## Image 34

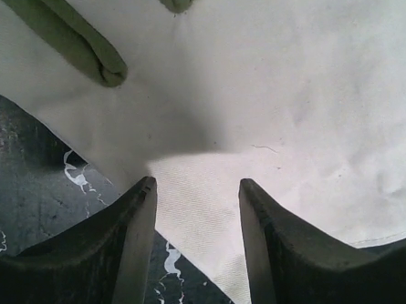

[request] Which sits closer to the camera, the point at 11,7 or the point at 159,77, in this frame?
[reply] The point at 11,7
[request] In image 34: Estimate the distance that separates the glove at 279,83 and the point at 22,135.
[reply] ~10.4 cm
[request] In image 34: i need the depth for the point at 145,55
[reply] ~12.3 cm
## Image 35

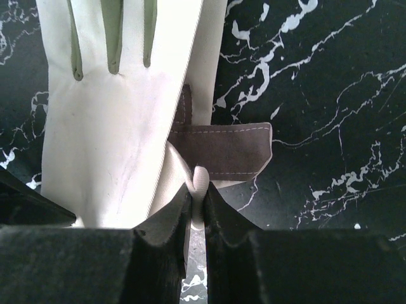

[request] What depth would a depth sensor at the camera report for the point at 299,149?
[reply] ~17.9 cm
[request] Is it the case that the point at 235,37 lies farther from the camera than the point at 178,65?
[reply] Yes
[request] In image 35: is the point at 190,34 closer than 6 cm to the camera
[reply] No
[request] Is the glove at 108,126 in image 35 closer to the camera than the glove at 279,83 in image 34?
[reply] No
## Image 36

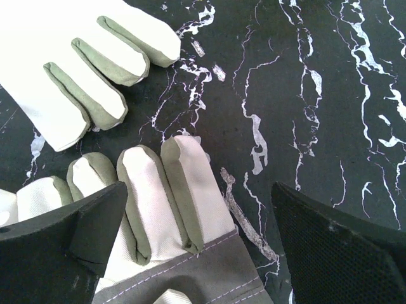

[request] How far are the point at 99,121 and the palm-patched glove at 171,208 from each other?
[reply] ~8.9 cm
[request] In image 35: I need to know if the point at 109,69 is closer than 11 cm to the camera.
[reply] No
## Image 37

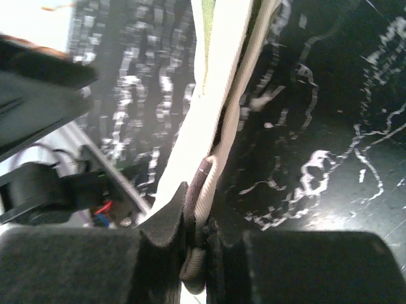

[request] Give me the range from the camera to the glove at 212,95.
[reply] ~10.8 cm
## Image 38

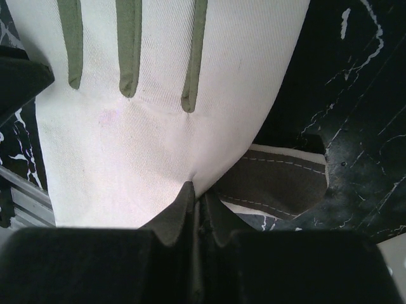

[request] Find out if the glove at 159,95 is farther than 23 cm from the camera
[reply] No
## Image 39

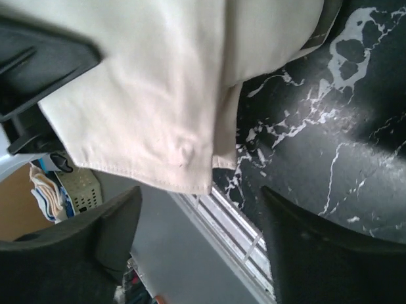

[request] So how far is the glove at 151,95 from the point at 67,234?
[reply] ~10.3 cm
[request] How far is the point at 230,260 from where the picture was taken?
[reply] ~32.2 cm
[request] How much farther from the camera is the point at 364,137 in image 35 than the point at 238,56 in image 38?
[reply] 5.9 cm
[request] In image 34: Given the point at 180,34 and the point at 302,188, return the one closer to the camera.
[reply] The point at 180,34
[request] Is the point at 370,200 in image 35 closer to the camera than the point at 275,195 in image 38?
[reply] No
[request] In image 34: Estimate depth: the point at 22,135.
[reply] ~13.9 cm
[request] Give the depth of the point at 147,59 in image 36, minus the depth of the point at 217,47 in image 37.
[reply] 9.5 cm
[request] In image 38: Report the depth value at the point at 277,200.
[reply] ~13.2 cm
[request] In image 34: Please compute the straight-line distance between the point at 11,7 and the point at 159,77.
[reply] ~5.1 cm
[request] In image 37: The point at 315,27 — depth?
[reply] ~21.1 cm
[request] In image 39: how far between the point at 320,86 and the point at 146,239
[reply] ~51.4 cm
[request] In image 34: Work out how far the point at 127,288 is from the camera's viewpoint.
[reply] ~9.0 cm
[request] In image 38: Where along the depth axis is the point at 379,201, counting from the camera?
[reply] ~12.8 cm
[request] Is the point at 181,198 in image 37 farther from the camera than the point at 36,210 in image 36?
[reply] No
